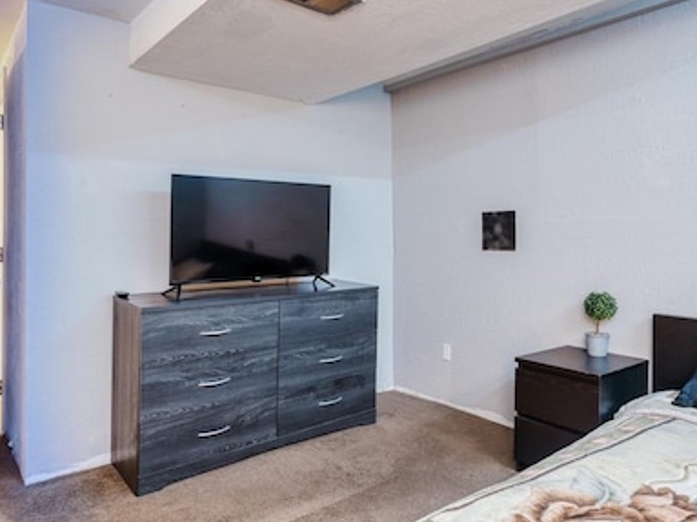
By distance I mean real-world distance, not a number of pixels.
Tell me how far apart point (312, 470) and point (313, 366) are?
23.4 inches

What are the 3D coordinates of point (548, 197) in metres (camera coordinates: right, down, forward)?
(1.22, -0.39, 3.19)

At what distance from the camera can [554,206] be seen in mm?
3166

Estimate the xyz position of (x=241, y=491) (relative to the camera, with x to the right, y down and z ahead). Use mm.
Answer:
(-509, 1100, 2540)

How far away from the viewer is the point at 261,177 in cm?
348

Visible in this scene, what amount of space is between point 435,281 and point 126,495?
7.84ft

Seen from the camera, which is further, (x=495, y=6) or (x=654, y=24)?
(x=654, y=24)

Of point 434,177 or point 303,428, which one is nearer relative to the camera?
point 303,428

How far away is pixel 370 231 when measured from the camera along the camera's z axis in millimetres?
4109

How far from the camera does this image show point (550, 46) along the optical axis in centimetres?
315

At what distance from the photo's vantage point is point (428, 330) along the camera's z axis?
397 centimetres

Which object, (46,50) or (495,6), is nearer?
(495,6)

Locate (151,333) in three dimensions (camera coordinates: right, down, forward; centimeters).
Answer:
(-93, 34, 253)

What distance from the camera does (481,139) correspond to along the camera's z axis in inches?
140

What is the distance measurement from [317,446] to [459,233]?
1720 millimetres

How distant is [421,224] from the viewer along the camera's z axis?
13.1ft

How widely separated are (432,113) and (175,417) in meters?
2.70

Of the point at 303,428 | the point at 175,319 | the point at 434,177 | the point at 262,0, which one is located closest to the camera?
the point at 262,0

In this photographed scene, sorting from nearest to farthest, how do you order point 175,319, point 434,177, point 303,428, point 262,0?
point 262,0 → point 175,319 → point 303,428 → point 434,177

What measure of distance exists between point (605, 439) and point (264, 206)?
217cm

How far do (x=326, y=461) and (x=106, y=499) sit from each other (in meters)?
1.08

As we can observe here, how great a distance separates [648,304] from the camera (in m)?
2.74

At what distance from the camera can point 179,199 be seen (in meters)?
2.86
